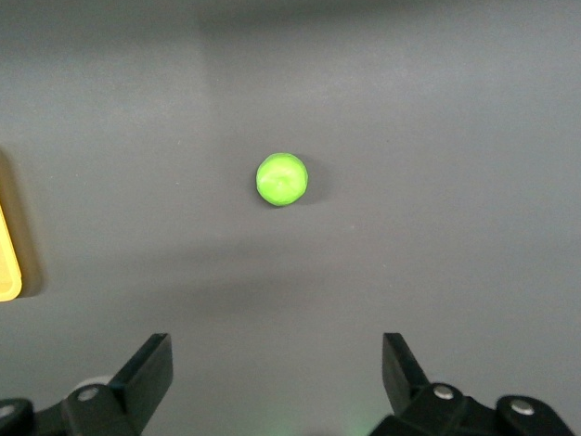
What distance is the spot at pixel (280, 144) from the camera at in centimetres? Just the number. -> 56.8
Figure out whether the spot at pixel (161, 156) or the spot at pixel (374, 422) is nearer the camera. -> spot at pixel (161, 156)
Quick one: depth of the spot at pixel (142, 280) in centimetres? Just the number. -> 63.2
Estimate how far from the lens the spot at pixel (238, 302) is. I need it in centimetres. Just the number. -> 63.6
